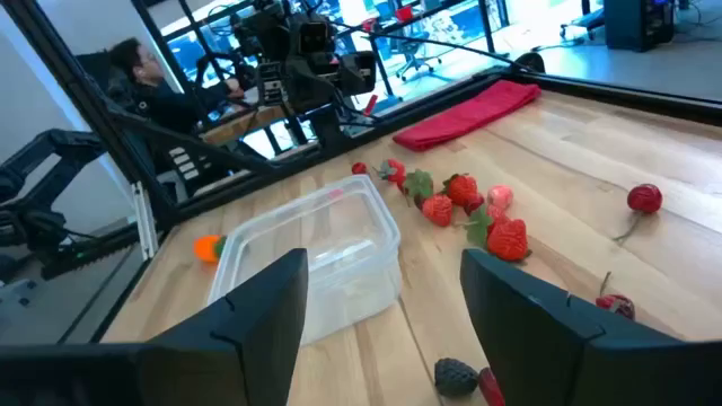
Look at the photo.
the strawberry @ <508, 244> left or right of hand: Right
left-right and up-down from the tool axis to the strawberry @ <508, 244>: Right: 10.9 cm, then down: 8.2 cm
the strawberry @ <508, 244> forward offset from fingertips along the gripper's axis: 17.4 cm
